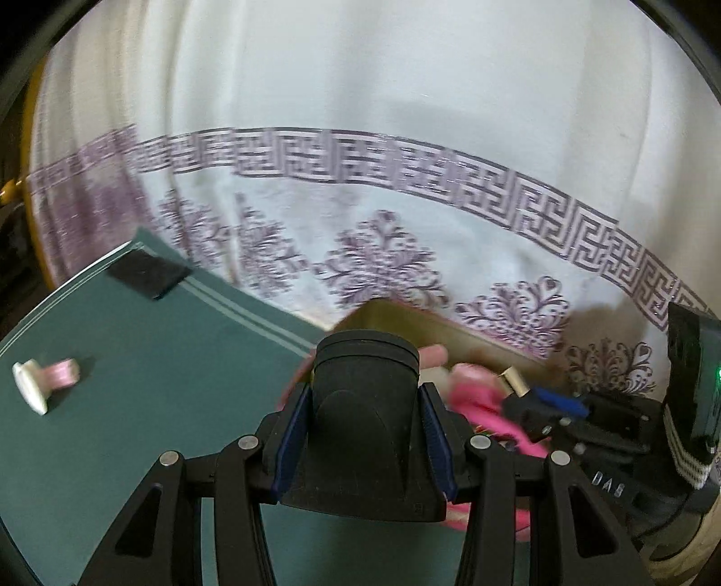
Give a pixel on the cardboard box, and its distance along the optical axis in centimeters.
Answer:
(406, 318), 29.5 centimeters

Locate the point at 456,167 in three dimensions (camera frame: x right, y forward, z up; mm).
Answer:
(74, 189, 116)

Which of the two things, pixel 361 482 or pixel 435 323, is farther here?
pixel 435 323

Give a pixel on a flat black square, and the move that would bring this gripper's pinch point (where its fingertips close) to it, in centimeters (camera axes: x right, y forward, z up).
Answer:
(147, 273), offset (-32.7, 19.1, 9.6)

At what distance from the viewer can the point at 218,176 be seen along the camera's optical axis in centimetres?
25.4

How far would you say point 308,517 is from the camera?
6.35 inches

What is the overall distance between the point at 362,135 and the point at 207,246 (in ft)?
0.829

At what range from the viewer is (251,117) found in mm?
191

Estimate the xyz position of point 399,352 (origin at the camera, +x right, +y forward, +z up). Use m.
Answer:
(0.015, 0.115, -0.016)

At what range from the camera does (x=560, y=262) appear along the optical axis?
17.7cm

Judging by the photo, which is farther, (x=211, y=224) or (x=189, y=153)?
(x=211, y=224)

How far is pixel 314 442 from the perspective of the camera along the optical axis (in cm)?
9.4

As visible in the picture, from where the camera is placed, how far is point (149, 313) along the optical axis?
10.98 inches

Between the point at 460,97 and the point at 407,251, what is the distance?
149 millimetres

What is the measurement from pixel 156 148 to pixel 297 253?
0.880 feet

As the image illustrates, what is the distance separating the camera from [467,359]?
0.283 m

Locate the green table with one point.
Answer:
[135, 361]

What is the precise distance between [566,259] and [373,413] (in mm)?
191

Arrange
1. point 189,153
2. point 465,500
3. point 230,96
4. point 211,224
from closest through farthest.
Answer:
point 465,500, point 230,96, point 189,153, point 211,224

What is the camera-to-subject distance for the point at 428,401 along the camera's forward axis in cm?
10.1
